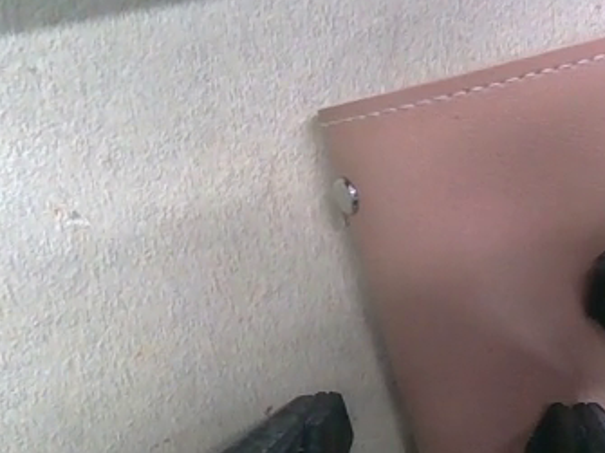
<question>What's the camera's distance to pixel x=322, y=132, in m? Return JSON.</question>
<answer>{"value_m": 0.150}</answer>
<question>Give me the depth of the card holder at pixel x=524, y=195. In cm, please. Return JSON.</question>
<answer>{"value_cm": 14.0}</answer>
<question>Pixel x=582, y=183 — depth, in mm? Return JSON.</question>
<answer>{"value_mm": 140}</answer>
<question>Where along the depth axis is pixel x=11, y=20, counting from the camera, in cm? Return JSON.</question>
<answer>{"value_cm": 13.7}</answer>
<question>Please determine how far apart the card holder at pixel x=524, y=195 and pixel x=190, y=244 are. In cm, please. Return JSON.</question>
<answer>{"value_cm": 6.1}</answer>
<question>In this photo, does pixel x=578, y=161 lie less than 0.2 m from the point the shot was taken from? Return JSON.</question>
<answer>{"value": true}</answer>
